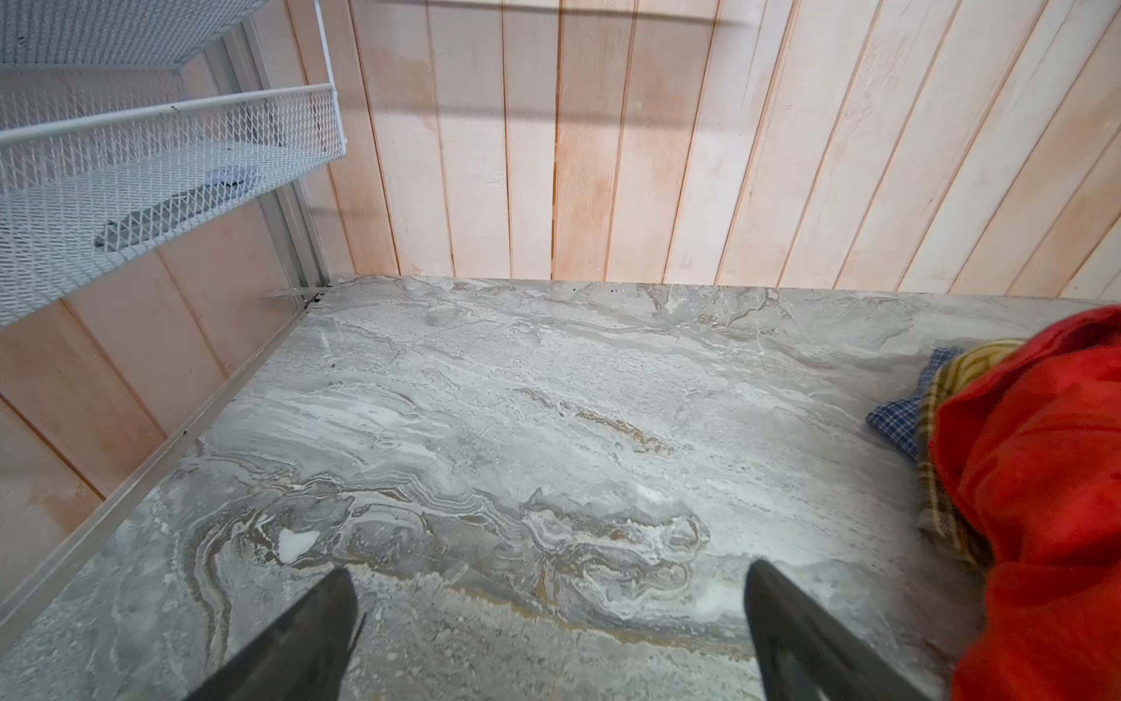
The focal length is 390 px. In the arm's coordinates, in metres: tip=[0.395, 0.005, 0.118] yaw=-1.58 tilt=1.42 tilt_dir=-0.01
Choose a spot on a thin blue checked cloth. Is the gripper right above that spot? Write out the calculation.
Thin blue checked cloth: at (893, 417)
Where the gripper would land: below the picture
Gap right in the picture ~ 0.243 m
Gap up in the picture ~ 0.151 m
Picture right, in the arm's axes = (cos(yaw), sin(yaw)) = (cos(-1.58), sin(-1.58)) = (-0.009, -1.000)
Picture up, in the arm's axes = (-sin(yaw), cos(yaw)) = (1.000, -0.009)
Move = gap right * picture right + gap up * picture up = 0.243 * (-0.009, -1.000) + 0.151 * (1.000, -0.009) = (0.149, -0.244) m
New position = tip + move = (0.395, 0.005) + (0.149, -0.244) = (0.544, -0.239) m
Distance to move = sqrt(0.149**2 + (-0.244)**2) = 0.286 m
Lined up (within 0.02 m)? 0.286 >= 0.02, so no
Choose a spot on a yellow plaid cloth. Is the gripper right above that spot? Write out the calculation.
Yellow plaid cloth: at (943, 524)
Where the gripper would land: below the picture
Gap right in the picture ~ 0.216 m
Gap up in the picture ~ 0.076 m
Picture right, in the arm's axes = (cos(yaw), sin(yaw)) = (cos(-1.58), sin(-1.58)) = (-0.009, -1.000)
Picture up, in the arm's axes = (-sin(yaw), cos(yaw)) = (1.000, -0.009)
Move = gap right * picture right + gap up * picture up = 0.216 * (-0.009, -1.000) + 0.076 * (1.000, -0.009) = (0.074, -0.217) m
New position = tip + move = (0.395, 0.005) + (0.074, -0.217) = (0.469, -0.212) m
Distance to move = sqrt(0.074**2 + (-0.217)**2) = 0.229 m
Lined up (within 0.02 m)? 0.229 >= 0.02, so no
